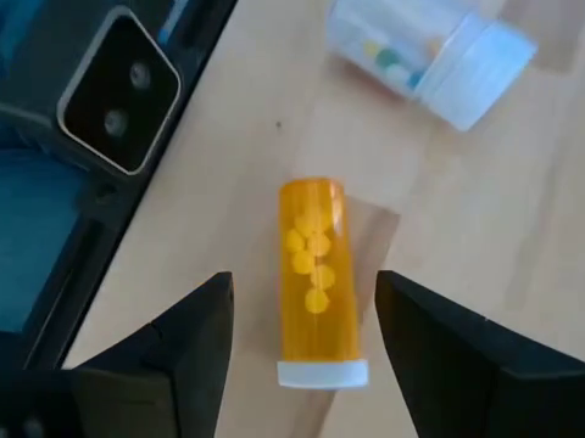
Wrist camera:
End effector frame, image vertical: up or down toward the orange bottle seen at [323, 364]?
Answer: down
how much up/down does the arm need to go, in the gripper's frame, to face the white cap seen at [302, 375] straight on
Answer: down: 2.5 cm
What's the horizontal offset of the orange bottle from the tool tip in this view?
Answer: right: 0.4 cm
